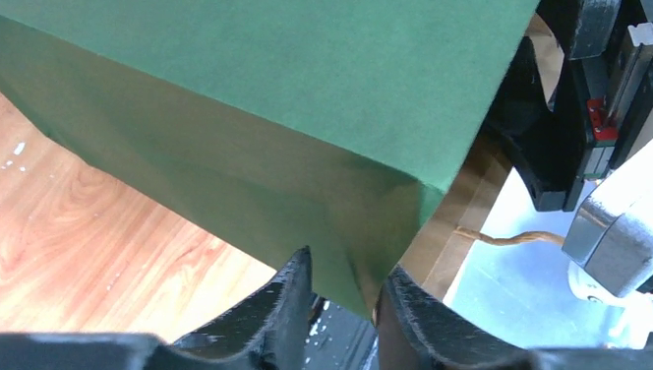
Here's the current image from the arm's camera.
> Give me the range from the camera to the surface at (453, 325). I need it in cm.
8.1 cm
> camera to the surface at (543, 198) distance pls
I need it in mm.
195 mm
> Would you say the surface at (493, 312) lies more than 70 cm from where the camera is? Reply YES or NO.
NO
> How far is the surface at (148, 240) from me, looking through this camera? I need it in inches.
12.0 in
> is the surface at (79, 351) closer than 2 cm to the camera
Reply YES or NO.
NO
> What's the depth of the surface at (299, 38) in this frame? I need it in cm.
11.9 cm
